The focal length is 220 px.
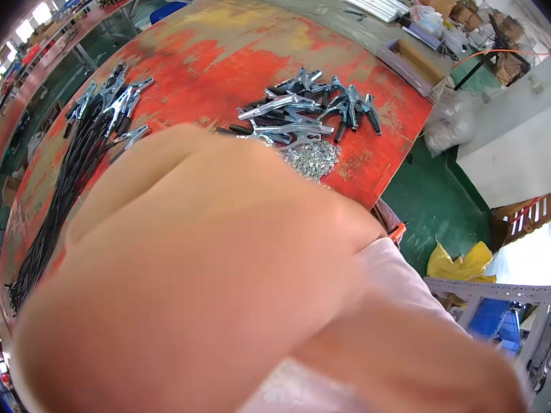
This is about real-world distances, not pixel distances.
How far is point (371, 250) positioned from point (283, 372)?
0.529 feet

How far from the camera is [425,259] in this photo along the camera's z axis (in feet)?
3.918

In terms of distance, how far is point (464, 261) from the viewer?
0.963 metres

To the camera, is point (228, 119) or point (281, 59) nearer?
point (228, 119)

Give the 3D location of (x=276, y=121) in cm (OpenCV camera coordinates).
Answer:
(0.2, -18.5, 44.0)

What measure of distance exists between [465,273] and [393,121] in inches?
45.00

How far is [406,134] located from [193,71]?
667 millimetres

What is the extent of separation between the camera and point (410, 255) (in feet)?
3.928

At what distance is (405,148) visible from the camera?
1.695 feet

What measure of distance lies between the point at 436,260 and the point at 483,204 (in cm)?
80.8

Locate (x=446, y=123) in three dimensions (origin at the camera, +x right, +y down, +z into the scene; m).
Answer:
(1.260, -0.642, 1.137)

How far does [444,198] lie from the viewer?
51.16 inches

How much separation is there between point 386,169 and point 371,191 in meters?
0.080

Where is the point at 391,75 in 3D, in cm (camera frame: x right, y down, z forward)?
(40.4, -47.3, 57.5)

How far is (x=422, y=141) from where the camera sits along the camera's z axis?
4.411 feet

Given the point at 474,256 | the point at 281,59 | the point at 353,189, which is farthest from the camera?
the point at 474,256

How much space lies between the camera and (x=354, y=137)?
50.8 cm

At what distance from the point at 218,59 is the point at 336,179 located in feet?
1.705

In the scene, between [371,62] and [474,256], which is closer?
[371,62]

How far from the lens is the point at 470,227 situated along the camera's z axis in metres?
1.225

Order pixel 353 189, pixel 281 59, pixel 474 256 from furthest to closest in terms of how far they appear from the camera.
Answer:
pixel 474 256 → pixel 281 59 → pixel 353 189

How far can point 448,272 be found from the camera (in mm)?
979
